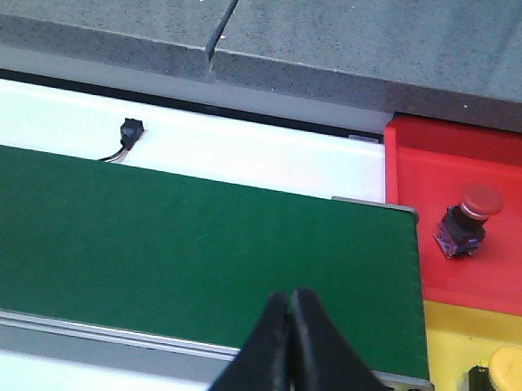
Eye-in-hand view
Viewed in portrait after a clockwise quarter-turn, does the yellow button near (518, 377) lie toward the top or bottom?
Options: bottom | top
bottom
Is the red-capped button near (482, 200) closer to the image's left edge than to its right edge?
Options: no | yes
no
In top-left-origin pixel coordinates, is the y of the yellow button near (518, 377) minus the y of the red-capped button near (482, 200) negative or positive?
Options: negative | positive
positive
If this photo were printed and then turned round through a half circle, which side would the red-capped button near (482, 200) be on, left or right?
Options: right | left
left
